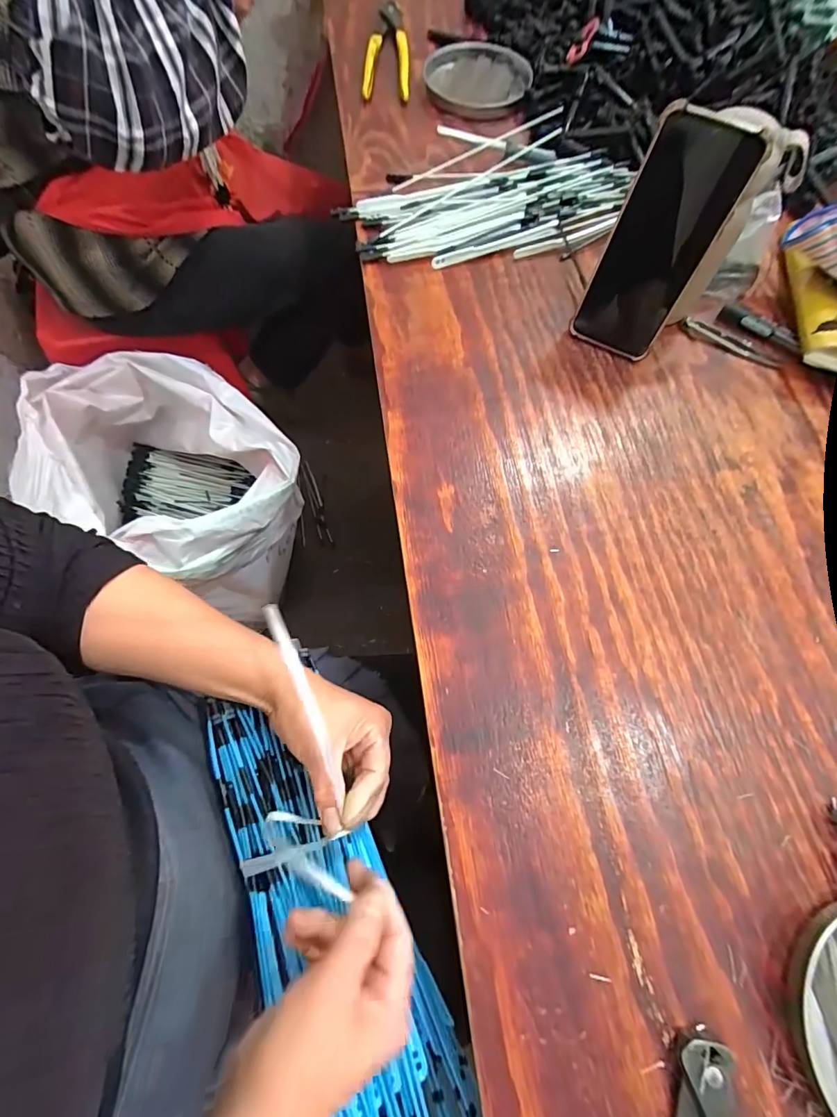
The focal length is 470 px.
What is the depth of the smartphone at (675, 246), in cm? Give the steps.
Edges: (717, 113), (611, 353)
Real size parallel to the image plane ≈ 21.6 cm
Size in the image = √((717 − 611)² + (353 − 113)²) = 262 px
Distance = focal length × real size / size in the image = 470 × 21.6 / 262 = 38.7 cm
